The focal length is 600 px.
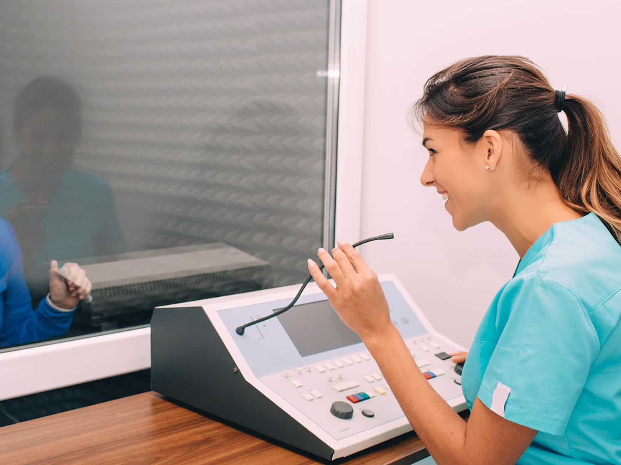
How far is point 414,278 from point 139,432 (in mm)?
991

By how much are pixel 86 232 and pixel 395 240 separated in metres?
0.93

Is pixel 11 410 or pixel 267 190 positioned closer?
pixel 11 410

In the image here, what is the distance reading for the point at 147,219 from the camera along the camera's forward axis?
1.42 m

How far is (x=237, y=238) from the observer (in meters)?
1.62

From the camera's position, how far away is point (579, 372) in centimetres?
86

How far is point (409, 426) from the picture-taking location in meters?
1.07

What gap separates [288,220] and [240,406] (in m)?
0.79

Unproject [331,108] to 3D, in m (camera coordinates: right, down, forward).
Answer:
(0.06, -0.38, 1.84)

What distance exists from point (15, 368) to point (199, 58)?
2.74 feet

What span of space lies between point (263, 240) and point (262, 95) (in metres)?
0.41

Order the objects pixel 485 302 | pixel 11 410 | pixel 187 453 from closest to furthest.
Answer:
pixel 187 453
pixel 11 410
pixel 485 302

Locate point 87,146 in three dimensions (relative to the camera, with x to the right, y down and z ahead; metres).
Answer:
(-0.49, -0.19, 1.28)

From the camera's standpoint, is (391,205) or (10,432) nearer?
(10,432)

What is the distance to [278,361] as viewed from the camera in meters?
1.12

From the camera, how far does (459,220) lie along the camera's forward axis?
110cm

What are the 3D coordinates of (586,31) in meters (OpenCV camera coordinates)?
(0.63, -0.46, 1.41)

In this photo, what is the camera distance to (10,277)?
121 centimetres

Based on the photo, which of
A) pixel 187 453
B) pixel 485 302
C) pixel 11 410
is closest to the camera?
pixel 187 453

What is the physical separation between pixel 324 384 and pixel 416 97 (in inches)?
38.6

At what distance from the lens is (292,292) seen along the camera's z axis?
1281mm

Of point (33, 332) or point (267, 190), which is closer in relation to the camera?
point (33, 332)

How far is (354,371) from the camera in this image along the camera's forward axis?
3.84ft
